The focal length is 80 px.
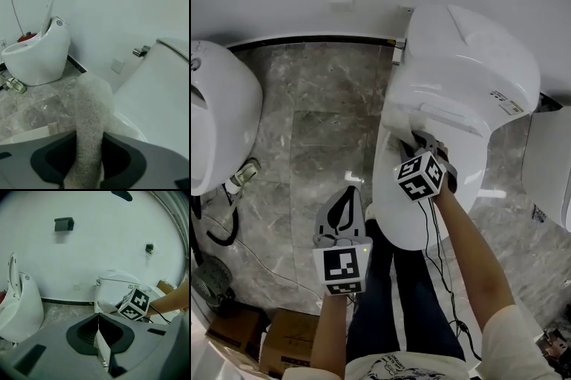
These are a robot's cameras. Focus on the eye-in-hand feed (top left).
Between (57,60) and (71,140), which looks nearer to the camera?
(71,140)

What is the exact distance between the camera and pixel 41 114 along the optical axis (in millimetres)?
559

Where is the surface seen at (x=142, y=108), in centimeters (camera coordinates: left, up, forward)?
(-11.8, -3.4, 18.0)

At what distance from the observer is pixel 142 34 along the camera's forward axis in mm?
338

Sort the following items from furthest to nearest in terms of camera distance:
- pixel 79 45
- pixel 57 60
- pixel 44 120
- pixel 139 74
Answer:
pixel 79 45 → pixel 57 60 → pixel 44 120 → pixel 139 74

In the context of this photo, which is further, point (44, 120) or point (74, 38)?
point (74, 38)

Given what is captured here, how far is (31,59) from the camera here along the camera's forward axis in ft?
1.60

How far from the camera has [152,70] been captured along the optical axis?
148 millimetres

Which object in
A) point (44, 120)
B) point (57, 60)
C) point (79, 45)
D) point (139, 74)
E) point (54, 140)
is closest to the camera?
point (54, 140)

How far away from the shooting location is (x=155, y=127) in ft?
0.52

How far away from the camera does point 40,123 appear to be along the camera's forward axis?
20.32 inches

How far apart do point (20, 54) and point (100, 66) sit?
2.183ft

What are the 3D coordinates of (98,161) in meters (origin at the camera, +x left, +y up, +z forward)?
(-0.006, -0.080, 0.079)

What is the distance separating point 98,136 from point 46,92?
77.6cm

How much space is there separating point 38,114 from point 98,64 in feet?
2.22

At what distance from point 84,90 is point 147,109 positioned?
0.16 meters

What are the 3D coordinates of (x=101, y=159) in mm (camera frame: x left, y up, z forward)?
(-9, -78, 82)

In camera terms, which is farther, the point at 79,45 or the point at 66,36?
the point at 79,45

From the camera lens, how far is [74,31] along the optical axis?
30.33 inches

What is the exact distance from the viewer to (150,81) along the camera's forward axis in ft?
0.51

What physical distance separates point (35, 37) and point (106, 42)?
2.422 feet

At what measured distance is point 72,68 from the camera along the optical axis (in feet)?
3.36
